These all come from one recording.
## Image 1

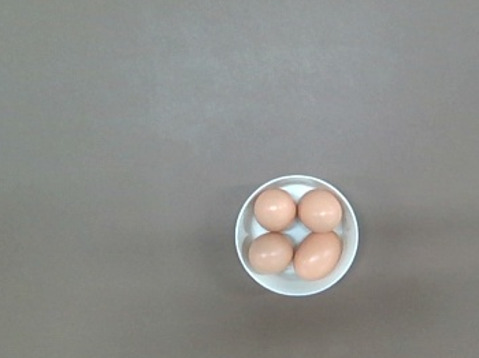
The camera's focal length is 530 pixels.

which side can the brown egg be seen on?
right
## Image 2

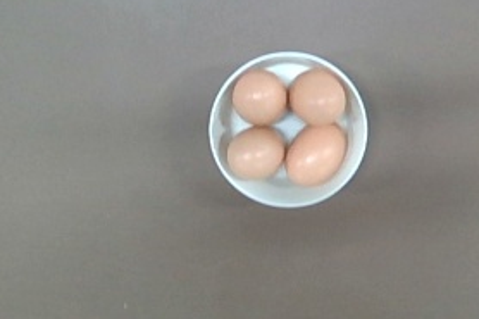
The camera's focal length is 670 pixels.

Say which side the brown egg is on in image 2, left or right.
right
